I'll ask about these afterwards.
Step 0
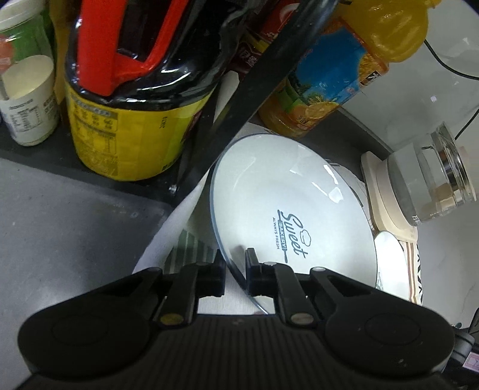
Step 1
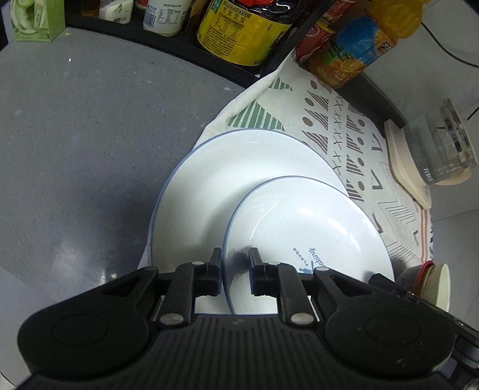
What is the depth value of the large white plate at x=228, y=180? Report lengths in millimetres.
171 millimetres

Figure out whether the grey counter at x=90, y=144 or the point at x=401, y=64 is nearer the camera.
the grey counter at x=90, y=144

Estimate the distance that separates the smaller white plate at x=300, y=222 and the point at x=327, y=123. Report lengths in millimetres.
194 millimetres

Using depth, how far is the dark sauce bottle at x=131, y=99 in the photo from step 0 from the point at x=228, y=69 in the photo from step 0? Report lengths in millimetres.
161 millimetres

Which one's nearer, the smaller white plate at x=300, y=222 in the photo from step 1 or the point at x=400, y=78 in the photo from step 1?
the smaller white plate at x=300, y=222 in the photo from step 1

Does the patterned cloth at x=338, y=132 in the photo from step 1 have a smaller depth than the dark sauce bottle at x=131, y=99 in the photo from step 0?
no

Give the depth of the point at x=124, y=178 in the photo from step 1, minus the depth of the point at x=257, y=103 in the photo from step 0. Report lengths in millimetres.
95 millimetres

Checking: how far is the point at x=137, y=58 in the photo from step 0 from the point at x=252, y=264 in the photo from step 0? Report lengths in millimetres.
115 millimetres

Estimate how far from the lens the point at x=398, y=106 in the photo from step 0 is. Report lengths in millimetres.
288 millimetres

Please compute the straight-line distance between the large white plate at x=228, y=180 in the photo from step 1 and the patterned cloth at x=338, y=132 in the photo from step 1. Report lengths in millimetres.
233 millimetres

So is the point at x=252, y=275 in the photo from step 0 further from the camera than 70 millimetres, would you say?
yes

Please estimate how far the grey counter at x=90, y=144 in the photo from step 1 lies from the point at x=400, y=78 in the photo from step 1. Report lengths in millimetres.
548 millimetres

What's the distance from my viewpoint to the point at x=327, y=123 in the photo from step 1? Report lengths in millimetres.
300 millimetres

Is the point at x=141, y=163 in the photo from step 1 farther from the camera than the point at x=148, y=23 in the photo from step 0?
yes

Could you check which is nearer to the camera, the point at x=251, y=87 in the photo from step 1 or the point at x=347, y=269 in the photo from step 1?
the point at x=347, y=269 in the photo from step 1

